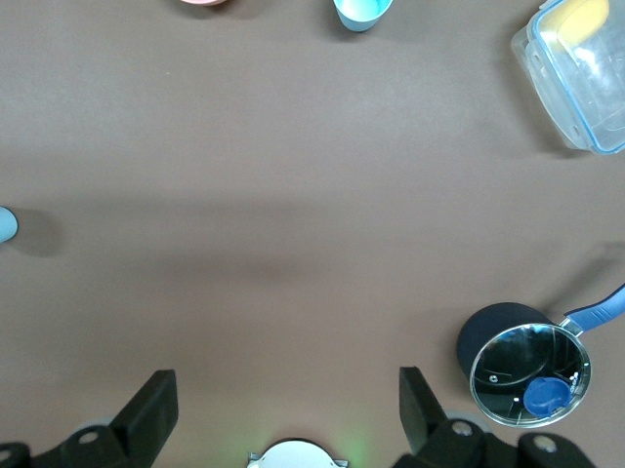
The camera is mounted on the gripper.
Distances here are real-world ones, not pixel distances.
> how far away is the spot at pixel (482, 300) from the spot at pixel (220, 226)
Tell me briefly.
It's about 440mm.
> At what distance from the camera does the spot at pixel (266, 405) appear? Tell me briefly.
I'd say 676mm.
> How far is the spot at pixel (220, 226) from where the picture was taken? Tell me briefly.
Close to 605mm.
